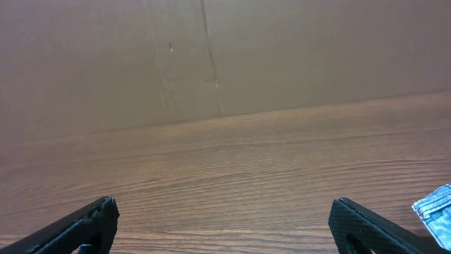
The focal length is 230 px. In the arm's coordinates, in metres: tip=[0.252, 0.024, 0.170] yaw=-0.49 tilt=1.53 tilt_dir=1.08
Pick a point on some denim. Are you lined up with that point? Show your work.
Denim: pixel (431, 207)
Spot straight below the gripper: below the picture
Error right in the picture ≈ 0.175 m
Error up in the picture ≈ 0.086 m
Picture right, in the arm's axes = (cos(yaw), sin(yaw)) = (cos(-0.49), sin(-0.49)) = (0.882, -0.471)
Picture up, in the arm's axes = (-sin(yaw), cos(yaw)) = (0.471, 0.882)
Move = error right * picture right + error up * picture up = 0.175 * (0.882, -0.471) + 0.086 * (0.471, 0.882) = (0.195, -0.007) m
Target = tip + move = (0.252, 0.024) + (0.195, -0.007) = (0.447, 0.017) m
Distance to move = sqrt(0.195^2 + (-0.007)^2) = 0.195 m
Lined up (within 0.02 m)? 0.195 >= 0.02, so no
